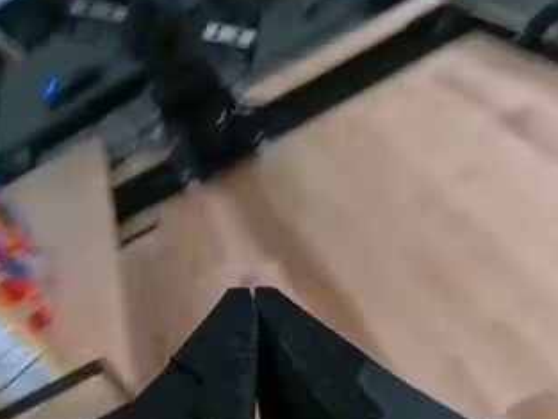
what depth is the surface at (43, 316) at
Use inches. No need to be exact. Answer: The range from the camera to the surface at (43, 316) is 16 inches.
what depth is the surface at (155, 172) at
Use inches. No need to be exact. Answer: The range from the camera to the surface at (155, 172) is 32 inches.
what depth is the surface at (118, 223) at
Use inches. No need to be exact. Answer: The range from the camera to the surface at (118, 223) is 31 inches.
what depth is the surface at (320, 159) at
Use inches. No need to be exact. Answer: The range from the camera to the surface at (320, 159) is 28 inches.
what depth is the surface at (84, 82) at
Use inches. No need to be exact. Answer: The range from the camera to the surface at (84, 82) is 42 inches.
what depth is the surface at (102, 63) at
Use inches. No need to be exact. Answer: The range from the camera to the surface at (102, 63) is 45 inches.
